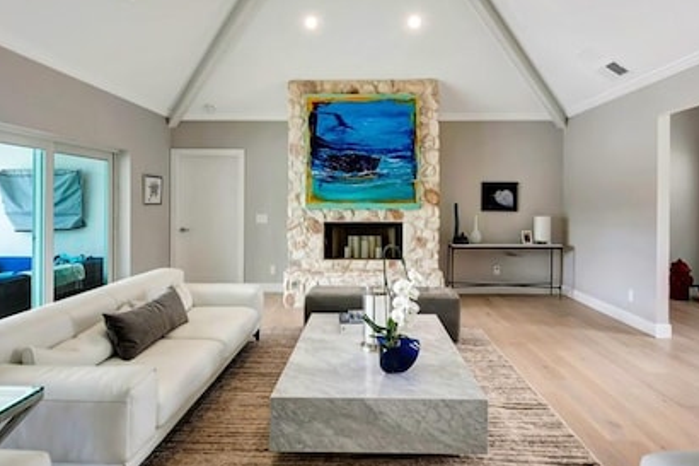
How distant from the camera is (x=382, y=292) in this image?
345 centimetres

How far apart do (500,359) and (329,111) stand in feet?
12.2

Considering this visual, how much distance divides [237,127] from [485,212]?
3.87 m

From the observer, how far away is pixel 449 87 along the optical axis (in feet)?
20.5

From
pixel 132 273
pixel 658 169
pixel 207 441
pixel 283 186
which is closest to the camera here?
pixel 207 441

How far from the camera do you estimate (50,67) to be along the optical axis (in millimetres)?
3875

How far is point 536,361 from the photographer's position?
4.05 metres

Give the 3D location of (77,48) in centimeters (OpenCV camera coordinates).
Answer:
(-237, -162, 394)

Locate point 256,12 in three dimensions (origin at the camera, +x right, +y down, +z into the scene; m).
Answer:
(-1.05, -2.51, 5.07)

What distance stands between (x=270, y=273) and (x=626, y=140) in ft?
16.1

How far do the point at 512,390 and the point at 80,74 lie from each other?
15.0 ft

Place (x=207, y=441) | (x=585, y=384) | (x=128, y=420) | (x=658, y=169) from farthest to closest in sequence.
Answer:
(x=658, y=169), (x=585, y=384), (x=207, y=441), (x=128, y=420)

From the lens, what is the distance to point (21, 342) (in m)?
2.51

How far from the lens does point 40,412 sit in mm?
2117

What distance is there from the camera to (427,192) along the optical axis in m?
6.21

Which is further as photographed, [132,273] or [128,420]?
[132,273]

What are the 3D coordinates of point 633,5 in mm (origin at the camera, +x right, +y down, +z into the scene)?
(2388, -1909, 3715)

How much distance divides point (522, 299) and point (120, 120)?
18.1 ft

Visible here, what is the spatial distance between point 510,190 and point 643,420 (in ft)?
13.9

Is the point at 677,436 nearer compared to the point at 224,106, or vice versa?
the point at 677,436

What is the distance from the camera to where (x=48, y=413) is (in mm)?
2119

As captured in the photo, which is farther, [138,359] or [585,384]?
[585,384]

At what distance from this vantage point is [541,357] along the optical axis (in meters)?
4.14
